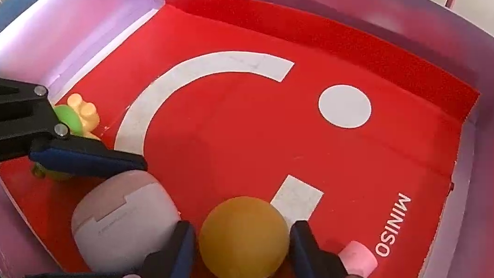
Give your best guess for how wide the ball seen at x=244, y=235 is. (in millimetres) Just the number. 38
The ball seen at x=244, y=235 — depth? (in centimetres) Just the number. 11.2
